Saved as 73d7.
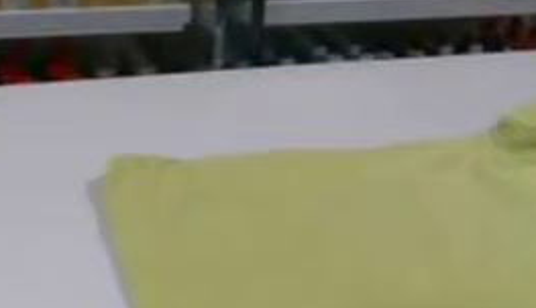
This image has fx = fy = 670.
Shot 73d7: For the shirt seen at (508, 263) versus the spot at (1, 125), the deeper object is the spot at (1, 125).
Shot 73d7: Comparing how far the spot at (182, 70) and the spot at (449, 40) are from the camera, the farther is the spot at (449, 40).
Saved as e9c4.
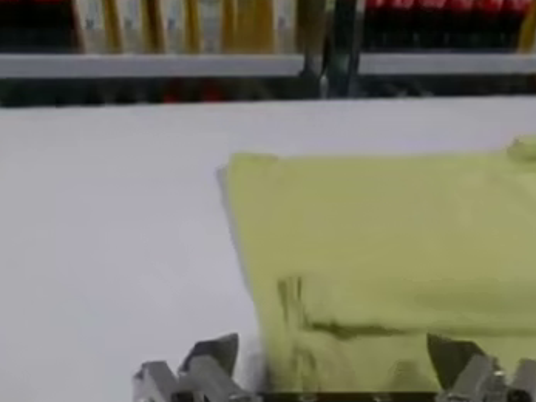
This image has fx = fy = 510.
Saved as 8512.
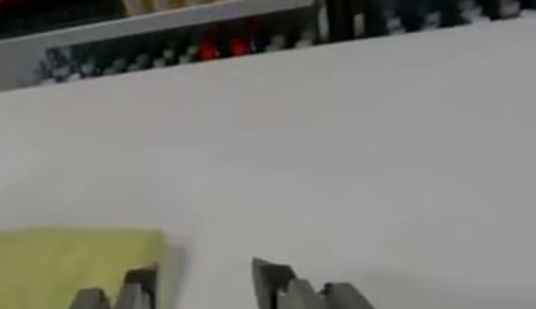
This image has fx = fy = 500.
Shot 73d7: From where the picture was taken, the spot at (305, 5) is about 108.8 centimeters away.
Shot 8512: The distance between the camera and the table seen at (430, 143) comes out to 38.3 centimeters.
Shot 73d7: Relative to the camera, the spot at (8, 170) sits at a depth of 37.2 centimeters.
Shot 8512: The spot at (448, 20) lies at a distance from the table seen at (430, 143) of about 84.7 centimeters.
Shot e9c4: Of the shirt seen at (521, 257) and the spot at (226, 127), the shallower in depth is the shirt seen at (521, 257).
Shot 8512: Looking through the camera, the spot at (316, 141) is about 41.2 centimeters away.
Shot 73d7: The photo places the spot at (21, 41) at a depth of 108.9 centimeters.
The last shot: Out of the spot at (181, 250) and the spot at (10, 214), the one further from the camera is the spot at (10, 214).
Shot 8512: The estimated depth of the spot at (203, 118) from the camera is 47.7 centimeters.
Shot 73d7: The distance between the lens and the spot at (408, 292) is 30.7 centimeters.
